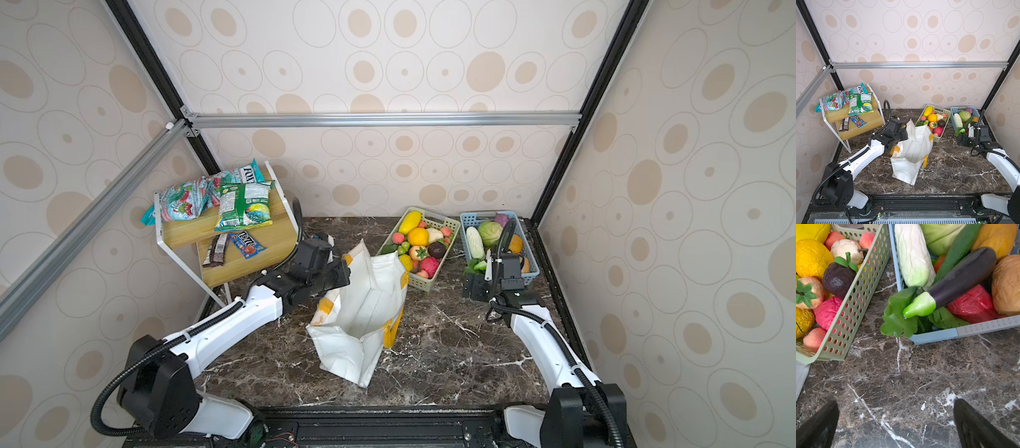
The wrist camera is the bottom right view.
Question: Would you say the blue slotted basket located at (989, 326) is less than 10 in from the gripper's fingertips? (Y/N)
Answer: Y.

